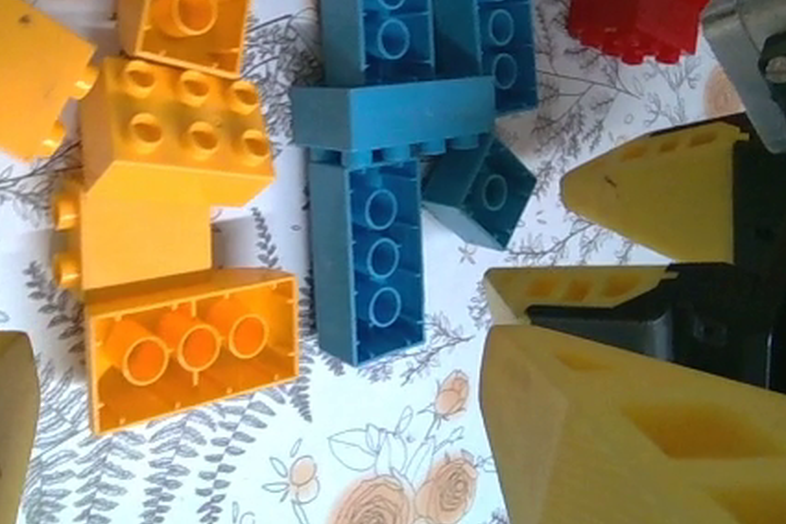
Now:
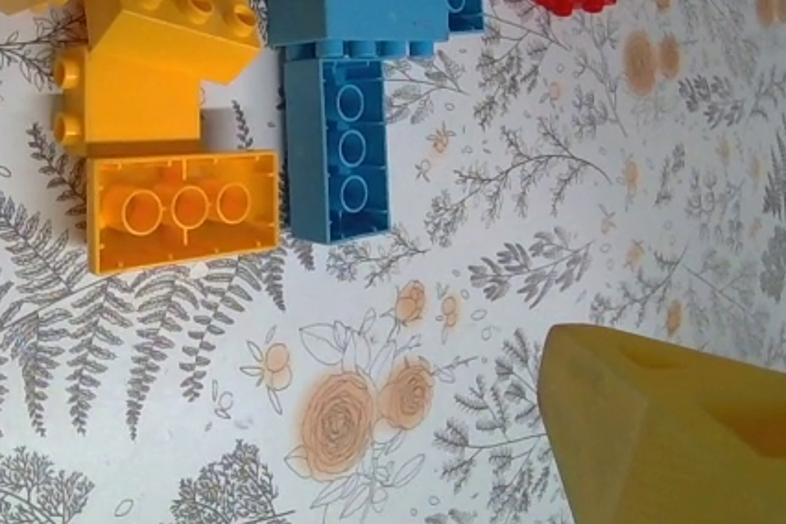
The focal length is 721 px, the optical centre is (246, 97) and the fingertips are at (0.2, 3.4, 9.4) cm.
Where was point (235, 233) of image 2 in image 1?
[250, 368]
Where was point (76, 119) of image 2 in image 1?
[74, 263]
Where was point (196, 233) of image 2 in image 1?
[207, 373]
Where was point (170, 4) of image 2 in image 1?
[170, 142]
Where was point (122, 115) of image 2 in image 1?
[123, 257]
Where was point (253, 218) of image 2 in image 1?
[271, 345]
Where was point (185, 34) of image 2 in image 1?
[187, 173]
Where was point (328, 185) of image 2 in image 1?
[355, 303]
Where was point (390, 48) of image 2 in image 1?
[426, 148]
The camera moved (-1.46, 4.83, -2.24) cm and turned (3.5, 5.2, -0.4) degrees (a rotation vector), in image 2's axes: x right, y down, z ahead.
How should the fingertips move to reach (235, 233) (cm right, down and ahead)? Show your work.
Match in image 1: (250, 368)
Lens distortion: small
With the camera's turn undone = (250, 368) rotated by (-3.5, -5.2, 0.4) degrees = (182, 420)
Parallax in y = 420 - 233 = 187 px
Pixels from centre = 420 - 97 = 323 px
Depth = (focal length * move down - pixels from centre * move ahead) / parallax = (721 * 4.83 - 323 * (-2.24)) / 187 = (3482.43 - (-723.52)) / 187 = 4205.95 / 187 = 22.5 cm
Right of the camera = (x - centre x) * depth / focal length = (235 - 246) * 22.5 / 721 = -0.3 cm
Down from the camera = (y - centre y) * depth / focal length = (233 - 97) * 22.5 / 721 = 4.2 cm
Offset = (right, down, depth) - fingertips = (-0.3, 4.2, 22.5) - (0.2, 3.4, 9.4) = (-0.5, 0.8, 13.1) cm
Would closing now pinch that exact spot? no
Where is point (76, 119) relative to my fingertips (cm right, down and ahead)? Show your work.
Match in image 1: (74, 263)
Lens distortion: small
With the camera's turn undone = (74, 263) rotated by (-3.5, -5.2, 0.4) degrees = (-2, 314)
Parallax in y = 314 - 119 = 195 px
Pixels from centre = 314 - 97 = 217 px
Depth = (focal length * move down - pixels from centre * move ahead) / parallax = (721 * 4.83 - 217 * (-2.24)) / 195 = (3482.43 - (-486.08)) / 195 = 3968.51 / 195 = 20.4 cm
Right of the camera = (x - centre x) * depth / focal length = (76 - 246) * 20.4 / 721 = -4.8 cm
Down from the camera = (y - centre y) * depth / focal length = (119 - 97) * 20.4 / 721 = 0.6 cm
Offset = (right, down, depth) - fingertips = (-4.8, 0.6, 20.4) - (0.2, 3.4, 9.4) = (-5.0, -2.8, 11.0) cm
Would closing now pinch that exact spot? no
